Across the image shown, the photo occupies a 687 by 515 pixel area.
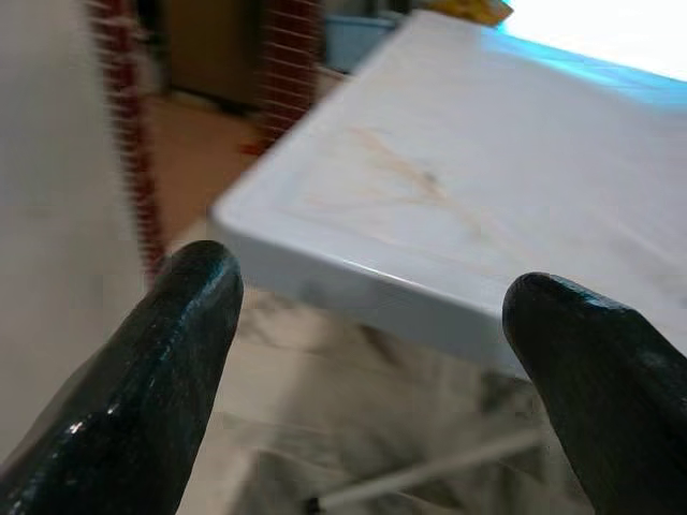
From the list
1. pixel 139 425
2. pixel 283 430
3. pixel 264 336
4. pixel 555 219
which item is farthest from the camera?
pixel 264 336

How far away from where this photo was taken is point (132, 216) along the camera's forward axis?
2.639ft

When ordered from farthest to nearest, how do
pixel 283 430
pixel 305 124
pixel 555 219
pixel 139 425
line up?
pixel 283 430
pixel 305 124
pixel 555 219
pixel 139 425

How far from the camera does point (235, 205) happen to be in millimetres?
279

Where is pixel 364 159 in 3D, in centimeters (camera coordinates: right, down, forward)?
(1.5, -7.8, 34.6)

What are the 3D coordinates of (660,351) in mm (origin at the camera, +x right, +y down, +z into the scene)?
(48, 14, 66)

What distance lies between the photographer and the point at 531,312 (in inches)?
3.70

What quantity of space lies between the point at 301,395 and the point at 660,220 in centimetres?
78.9

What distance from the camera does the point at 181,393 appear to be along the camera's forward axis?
68 millimetres

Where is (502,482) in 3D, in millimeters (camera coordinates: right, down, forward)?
(321, 457, 885)

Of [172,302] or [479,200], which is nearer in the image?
[172,302]

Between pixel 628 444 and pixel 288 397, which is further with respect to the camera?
pixel 288 397

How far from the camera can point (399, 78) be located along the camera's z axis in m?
0.51

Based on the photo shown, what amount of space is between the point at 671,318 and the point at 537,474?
807mm

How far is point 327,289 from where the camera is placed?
26.6 cm

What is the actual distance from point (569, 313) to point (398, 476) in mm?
803

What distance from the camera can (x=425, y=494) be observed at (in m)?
0.85

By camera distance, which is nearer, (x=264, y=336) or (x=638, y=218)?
(x=638, y=218)

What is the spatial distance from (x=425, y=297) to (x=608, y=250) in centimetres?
14.8

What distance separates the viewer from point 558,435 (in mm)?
82

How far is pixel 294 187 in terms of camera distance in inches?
11.96

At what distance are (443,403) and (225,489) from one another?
19.49 inches

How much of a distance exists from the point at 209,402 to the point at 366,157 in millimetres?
291
